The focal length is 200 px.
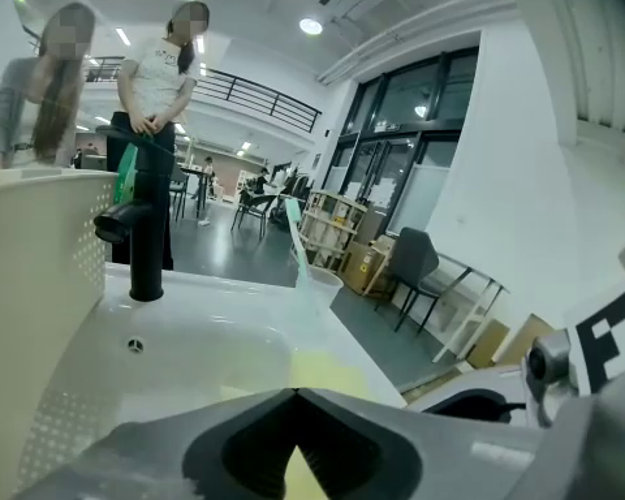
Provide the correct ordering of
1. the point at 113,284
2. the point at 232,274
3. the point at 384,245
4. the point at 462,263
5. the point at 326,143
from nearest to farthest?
1. the point at 113,284
2. the point at 232,274
3. the point at 462,263
4. the point at 384,245
5. the point at 326,143

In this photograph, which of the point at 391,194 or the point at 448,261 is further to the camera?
the point at 391,194

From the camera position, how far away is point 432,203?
2.58 m

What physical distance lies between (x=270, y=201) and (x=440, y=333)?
271.8 centimetres

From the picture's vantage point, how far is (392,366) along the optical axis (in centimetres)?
109.0

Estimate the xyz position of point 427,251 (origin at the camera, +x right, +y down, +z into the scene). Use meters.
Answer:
(0.798, -0.009, 1.290)

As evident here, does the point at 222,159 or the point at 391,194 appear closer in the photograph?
the point at 391,194

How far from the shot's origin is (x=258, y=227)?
3.59 meters

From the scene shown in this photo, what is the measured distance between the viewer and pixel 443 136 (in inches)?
98.93

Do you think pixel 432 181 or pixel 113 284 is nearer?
pixel 113 284

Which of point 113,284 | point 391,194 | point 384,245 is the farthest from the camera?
point 391,194

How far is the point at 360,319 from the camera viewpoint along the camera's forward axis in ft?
5.04

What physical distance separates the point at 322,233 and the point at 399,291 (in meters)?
1.13

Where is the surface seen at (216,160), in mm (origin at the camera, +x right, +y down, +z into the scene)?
(-2487, -2493, 4846)

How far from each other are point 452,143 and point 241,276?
3281 mm

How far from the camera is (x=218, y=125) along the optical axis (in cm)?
452.8

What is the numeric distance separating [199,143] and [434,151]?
5231 millimetres

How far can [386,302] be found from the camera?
215.6 cm

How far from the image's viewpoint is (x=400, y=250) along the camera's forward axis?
155.3cm

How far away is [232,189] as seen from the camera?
16.872 ft

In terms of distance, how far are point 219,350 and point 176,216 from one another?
2.97 m

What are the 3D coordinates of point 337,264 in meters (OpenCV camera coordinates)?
(0.317, 0.182, 2.435)

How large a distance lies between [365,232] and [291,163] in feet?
10.93
